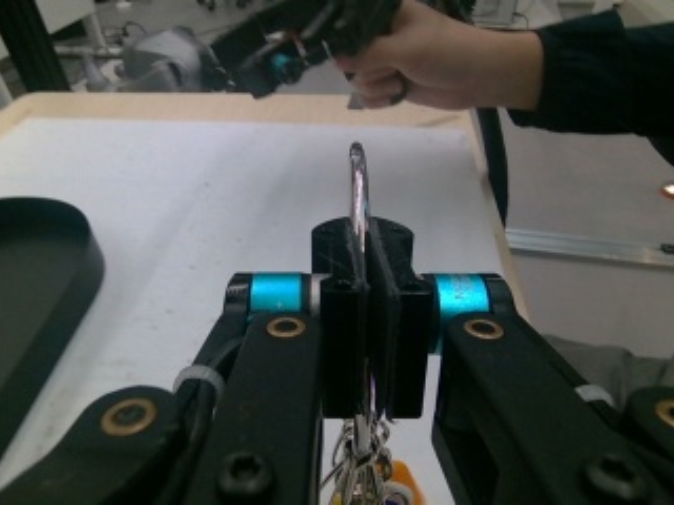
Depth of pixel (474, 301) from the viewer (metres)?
roughly 0.086 m
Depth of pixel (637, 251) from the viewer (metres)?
roughly 1.286 m
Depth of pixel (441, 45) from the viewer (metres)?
roughly 0.309 m
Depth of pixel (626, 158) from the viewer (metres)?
roughly 1.646 m
